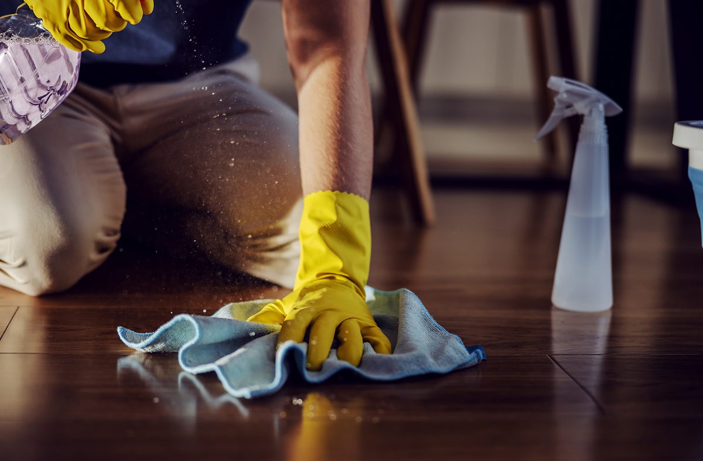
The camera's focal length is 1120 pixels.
**How much distance separates the camera from the white spray bottle located at (583, 201)? [metres] Tell me briefly.**
Depth: 1.44 m.

**How much distance separates the camera from the spray bottle cap located at (575, 102)? [metres] Tell me briefly.**
Depth: 1.42 m.

**How much distance separates the camera from the yellow rubber glove located at (330, 282)? [metres] Tell me briefly.**
Depth: 1.30 m.

**How much distance separates the camera from the blue microfiber cloth located at (272, 368)? [metres] Tell me briefly.**
Depth: 1.17 m.

**How much distance separates the camera from point (99, 234)? [metres] Tell me briefly.**
Depth: 1.49 m.

**How much distance separates the camera from point (592, 243)? [metres] Tell me briefly.**
Depth: 1.44 m.

